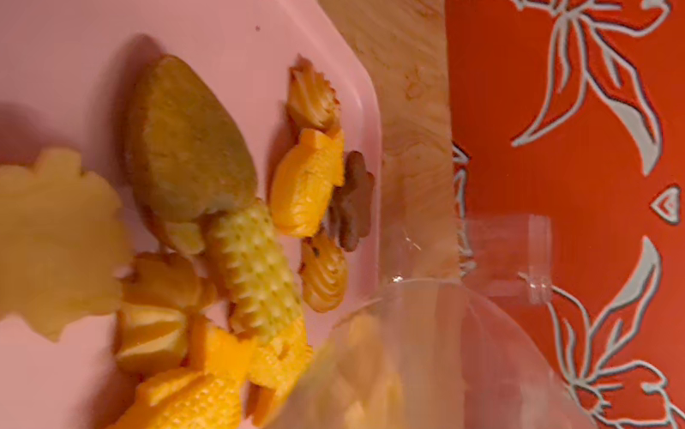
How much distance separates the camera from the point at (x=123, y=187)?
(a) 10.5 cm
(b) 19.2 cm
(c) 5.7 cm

b

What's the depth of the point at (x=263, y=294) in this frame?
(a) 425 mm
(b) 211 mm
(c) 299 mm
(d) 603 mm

b

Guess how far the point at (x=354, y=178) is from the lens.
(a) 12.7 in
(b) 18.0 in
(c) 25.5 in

a

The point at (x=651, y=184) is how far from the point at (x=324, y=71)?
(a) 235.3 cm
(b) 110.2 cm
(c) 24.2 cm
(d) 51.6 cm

d

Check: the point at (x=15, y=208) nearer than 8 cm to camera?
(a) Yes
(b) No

b

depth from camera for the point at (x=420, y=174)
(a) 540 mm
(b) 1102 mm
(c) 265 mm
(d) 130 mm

a

